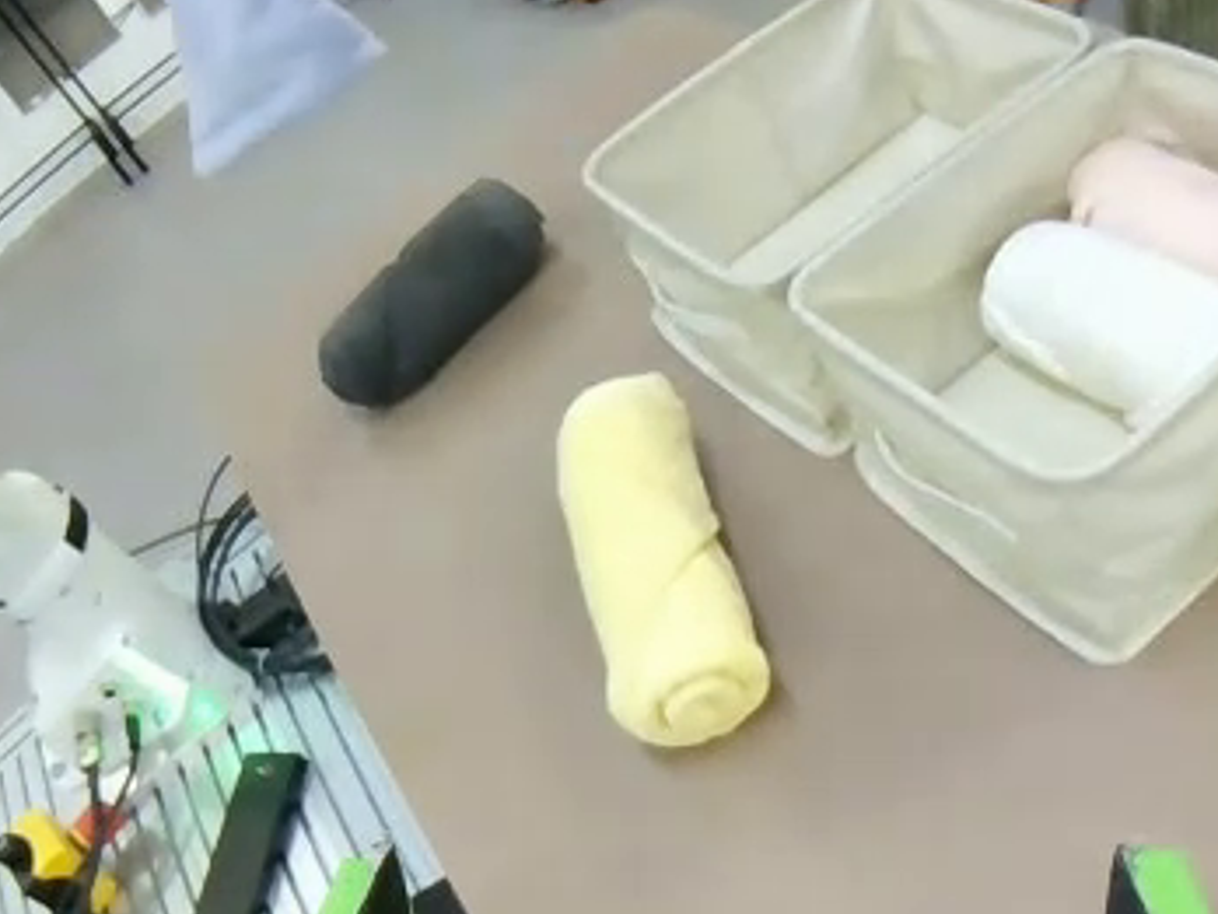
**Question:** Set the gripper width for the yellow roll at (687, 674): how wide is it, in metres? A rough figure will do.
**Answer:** 0.08 m

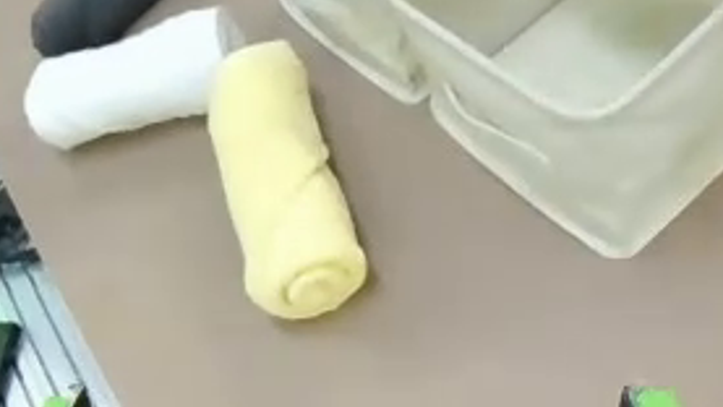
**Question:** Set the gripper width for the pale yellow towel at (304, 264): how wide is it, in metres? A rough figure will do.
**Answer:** 0.08 m

